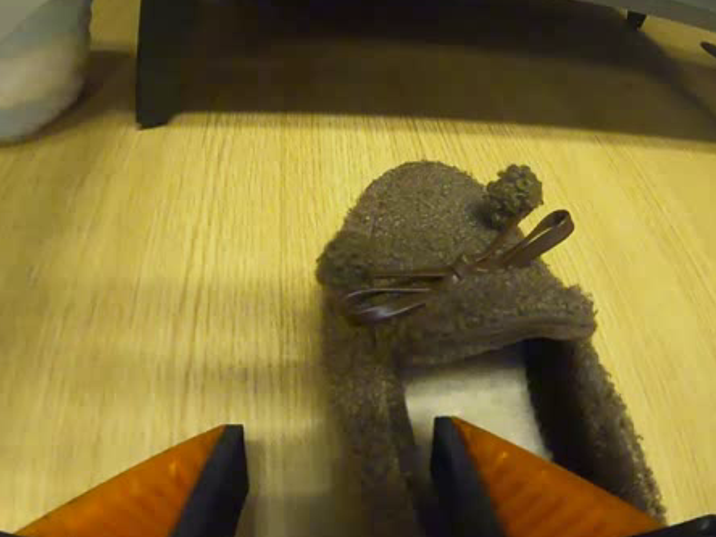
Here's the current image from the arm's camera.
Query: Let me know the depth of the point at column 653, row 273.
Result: Approx. 257 millimeters.
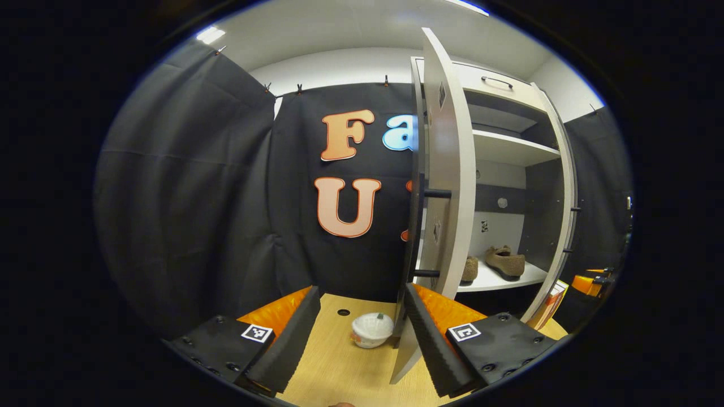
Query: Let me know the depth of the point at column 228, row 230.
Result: Approx. 627 millimeters.
